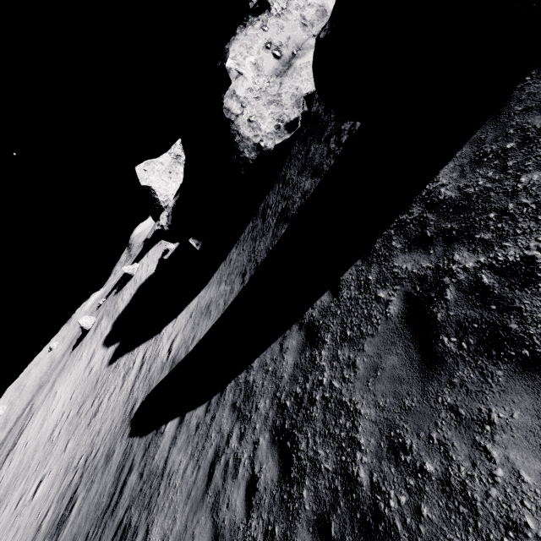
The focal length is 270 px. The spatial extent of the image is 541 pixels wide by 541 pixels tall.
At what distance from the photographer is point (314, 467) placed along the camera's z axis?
383 cm

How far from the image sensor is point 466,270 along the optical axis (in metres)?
3.34

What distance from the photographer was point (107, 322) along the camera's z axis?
106ft

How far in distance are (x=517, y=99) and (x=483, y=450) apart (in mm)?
4693

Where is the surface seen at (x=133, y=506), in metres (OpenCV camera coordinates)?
(-4.48, 7.70, 8.81)

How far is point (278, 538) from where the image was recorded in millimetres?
3748

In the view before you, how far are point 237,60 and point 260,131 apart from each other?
376cm

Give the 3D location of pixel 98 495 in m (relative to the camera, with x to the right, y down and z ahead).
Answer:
(-7.64, 10.01, 12.02)

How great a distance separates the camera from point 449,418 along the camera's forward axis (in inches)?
104

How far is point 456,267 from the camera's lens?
137 inches

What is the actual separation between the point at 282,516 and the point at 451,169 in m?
5.93

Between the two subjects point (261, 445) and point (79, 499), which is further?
point (79, 499)

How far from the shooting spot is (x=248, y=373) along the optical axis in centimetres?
733

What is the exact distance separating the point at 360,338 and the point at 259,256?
27.2 ft

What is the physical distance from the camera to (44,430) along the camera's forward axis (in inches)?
1035

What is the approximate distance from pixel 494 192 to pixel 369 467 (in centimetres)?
377

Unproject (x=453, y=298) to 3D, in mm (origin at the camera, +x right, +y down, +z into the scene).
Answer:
(2228, 345, 3293)

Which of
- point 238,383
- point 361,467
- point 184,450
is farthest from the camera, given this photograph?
point 184,450

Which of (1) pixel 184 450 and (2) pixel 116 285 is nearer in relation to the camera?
(1) pixel 184 450

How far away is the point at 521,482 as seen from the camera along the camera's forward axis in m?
2.03

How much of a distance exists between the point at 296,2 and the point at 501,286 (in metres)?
18.5

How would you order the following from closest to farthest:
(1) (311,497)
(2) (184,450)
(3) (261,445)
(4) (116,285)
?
1. (1) (311,497)
2. (3) (261,445)
3. (2) (184,450)
4. (4) (116,285)

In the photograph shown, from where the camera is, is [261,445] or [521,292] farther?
[261,445]
